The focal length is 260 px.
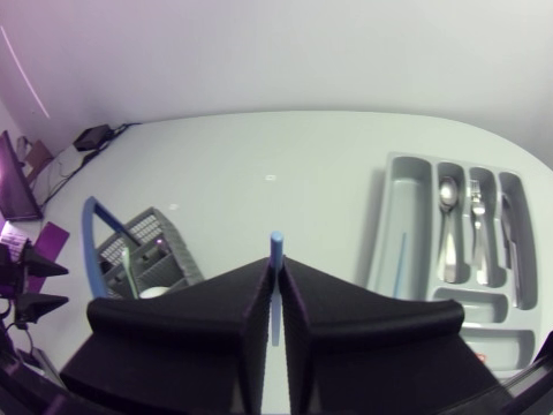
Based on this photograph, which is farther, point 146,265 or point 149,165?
point 149,165

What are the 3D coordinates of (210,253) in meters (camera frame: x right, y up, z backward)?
(-0.122, -0.084, -0.468)

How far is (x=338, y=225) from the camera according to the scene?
0.441 meters

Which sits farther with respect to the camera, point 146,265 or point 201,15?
point 201,15

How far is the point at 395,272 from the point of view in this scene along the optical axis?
35.9 cm

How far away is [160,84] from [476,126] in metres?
0.998

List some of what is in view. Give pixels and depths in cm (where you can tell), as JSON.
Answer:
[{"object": "metal spoon", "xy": [448, 197], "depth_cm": 39.0}, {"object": "organizer", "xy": [472, 307], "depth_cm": 27.6}, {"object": "blue stick", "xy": [275, 244]}]

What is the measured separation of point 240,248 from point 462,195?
1.327ft

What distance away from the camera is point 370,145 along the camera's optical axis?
544 millimetres

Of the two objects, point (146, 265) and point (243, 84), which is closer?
point (146, 265)

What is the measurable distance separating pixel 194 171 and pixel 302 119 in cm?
31.4

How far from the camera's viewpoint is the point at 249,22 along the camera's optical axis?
1.749 feet

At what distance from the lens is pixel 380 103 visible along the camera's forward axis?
1.999 feet

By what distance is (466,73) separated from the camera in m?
0.447

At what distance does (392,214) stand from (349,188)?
100mm

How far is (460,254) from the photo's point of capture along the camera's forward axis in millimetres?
332

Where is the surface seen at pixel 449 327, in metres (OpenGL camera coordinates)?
(0.032, -0.023, -0.038)

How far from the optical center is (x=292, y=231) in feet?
1.497
